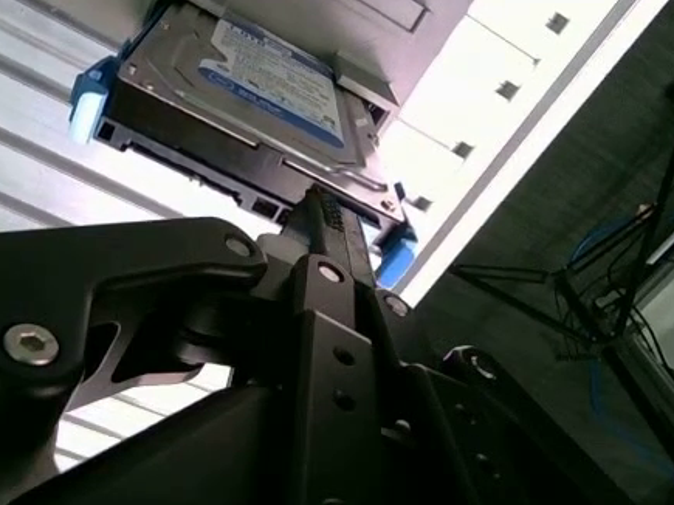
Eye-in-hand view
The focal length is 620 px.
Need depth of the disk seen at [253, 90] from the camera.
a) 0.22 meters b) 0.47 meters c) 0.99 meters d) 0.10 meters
a

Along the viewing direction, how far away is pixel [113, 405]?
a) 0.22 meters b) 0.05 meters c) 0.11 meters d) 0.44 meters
d

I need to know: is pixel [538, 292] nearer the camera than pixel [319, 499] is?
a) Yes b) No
b

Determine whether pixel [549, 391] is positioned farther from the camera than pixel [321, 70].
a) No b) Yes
b

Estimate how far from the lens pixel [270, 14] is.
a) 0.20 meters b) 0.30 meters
b

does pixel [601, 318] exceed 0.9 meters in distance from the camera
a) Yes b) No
a

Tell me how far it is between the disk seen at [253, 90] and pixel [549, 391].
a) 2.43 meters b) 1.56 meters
b

